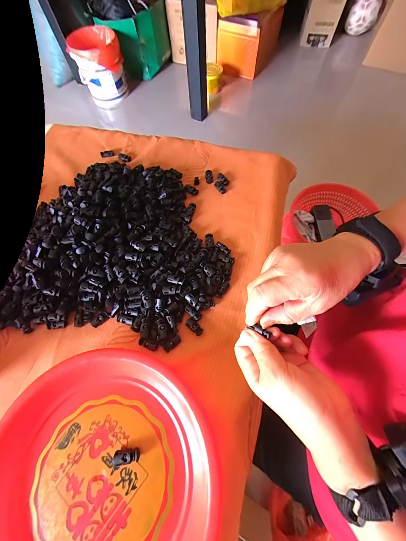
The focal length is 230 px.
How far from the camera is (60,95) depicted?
1.50 m

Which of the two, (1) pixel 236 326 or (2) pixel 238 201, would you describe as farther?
(2) pixel 238 201

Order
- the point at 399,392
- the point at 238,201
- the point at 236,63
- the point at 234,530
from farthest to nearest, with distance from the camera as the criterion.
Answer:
the point at 236,63 → the point at 238,201 → the point at 234,530 → the point at 399,392

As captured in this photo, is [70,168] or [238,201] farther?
[70,168]

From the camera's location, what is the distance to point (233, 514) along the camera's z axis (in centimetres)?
24.8

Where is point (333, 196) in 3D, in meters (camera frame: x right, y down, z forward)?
(0.434, -0.245, 0.746)

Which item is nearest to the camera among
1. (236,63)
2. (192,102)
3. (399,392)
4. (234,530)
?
(399,392)

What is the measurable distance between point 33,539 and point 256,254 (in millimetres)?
427

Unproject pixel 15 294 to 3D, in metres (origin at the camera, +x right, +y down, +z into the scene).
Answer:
(-0.281, 0.036, 0.338)

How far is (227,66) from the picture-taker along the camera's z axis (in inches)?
54.46

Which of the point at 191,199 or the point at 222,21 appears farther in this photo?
the point at 222,21

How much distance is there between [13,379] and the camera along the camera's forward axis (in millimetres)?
313

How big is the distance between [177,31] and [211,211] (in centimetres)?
153.2

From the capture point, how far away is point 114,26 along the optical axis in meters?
1.16

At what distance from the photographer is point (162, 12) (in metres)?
1.21

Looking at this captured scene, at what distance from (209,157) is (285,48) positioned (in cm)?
167.1

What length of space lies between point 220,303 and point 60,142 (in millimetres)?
507

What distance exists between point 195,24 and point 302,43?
111.4 cm

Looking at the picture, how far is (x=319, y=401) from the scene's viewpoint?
200mm

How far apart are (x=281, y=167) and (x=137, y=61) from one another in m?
1.46

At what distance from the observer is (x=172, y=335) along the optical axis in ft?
1.03

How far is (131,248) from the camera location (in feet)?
1.17

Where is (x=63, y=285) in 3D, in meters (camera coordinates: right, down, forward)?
(-0.205, 0.021, 0.332)
